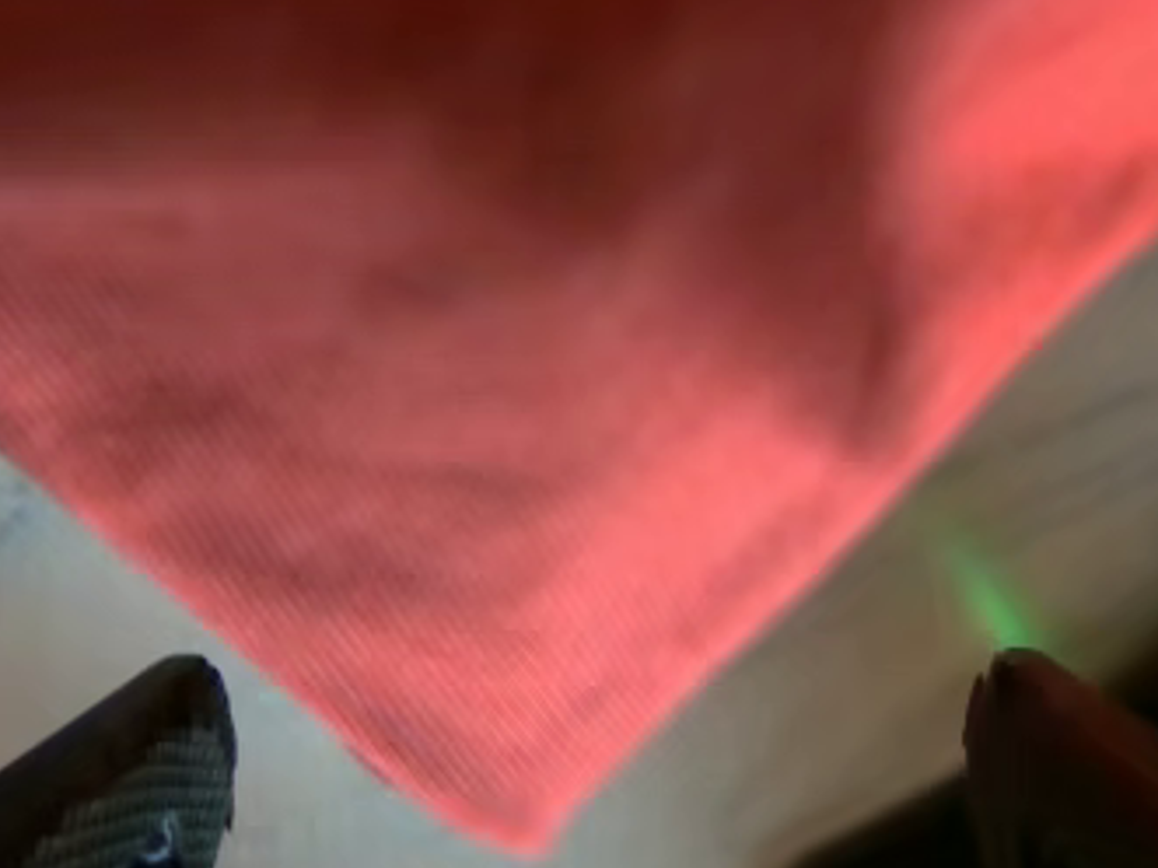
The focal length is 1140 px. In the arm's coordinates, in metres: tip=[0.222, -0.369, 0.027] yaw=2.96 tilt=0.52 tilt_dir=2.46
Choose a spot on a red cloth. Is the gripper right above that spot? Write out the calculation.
Red cloth: at (526, 204)
Going straight down, the gripper lands at: (439, 427)
Offset right in the picture ≈ 0.011 m
Offset up in the picture ≈ 0.025 m
Picture right, in the arm's axes = (cos(yaw), sin(yaw)) = (cos(2.96), sin(2.96)) = (-0.984, 0.181)
Picture up, in the arm's axes = (-sin(yaw), cos(yaw)) = (-0.181, -0.984)
Move = offset right * picture right + offset up * picture up = 0.011 * (-0.984, 0.181) + 0.025 * (-0.181, -0.984) = (-0.015, -0.023) m
New position = tip + move = (0.222, -0.369) + (-0.015, -0.023) = (0.207, -0.392) m
Distance to move = sqrt((-0.015)^2 + (-0.023)^2) = 0.027 m
Lined up (within 0.02 m)? 0.027 >= 0.02, so no
